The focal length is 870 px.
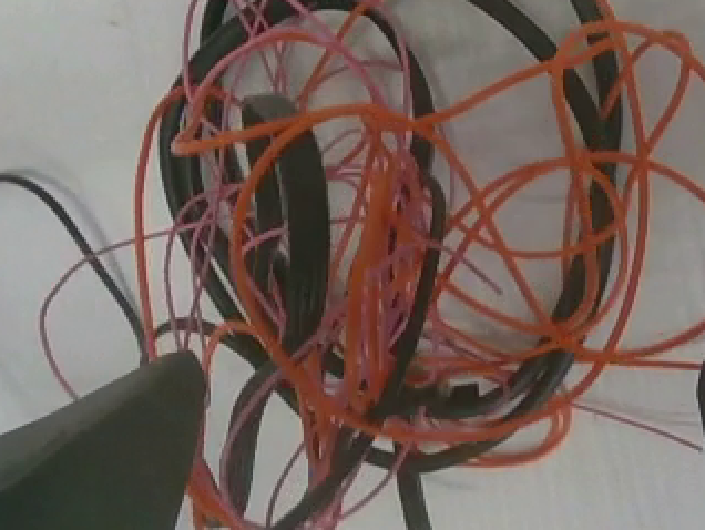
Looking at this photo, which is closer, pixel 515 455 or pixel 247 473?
pixel 515 455

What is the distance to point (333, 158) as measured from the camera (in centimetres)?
25.2

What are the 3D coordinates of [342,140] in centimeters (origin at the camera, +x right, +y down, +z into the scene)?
(-0.2, -3.5, 24.8)

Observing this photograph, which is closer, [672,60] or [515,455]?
[672,60]

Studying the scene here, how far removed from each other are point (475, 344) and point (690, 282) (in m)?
0.063

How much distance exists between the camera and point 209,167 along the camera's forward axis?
0.265 meters

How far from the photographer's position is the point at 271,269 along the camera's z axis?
9.73 inches

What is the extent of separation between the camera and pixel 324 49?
242 millimetres

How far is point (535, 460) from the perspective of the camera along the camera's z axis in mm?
248

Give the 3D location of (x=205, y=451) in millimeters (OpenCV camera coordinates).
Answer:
(-52, 66, 315)

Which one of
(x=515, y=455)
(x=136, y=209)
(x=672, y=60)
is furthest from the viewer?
(x=136, y=209)

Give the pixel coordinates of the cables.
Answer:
(406,245)

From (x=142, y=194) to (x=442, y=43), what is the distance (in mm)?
117

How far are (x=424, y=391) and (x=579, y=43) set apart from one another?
0.106 meters

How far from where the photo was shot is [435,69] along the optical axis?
228 mm

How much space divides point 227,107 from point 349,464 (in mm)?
109

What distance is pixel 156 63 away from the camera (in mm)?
274

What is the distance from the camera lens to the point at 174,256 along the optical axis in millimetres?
296
